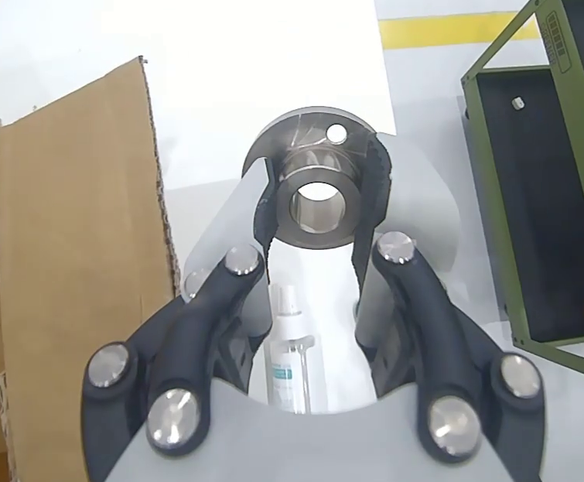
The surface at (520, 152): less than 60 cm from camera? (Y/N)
N

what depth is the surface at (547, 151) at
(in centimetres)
84 cm

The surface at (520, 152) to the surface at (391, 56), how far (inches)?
18 in

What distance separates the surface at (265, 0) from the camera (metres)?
0.37 m

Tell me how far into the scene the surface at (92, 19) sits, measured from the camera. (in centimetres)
38 cm

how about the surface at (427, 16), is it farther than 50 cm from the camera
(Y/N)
Y

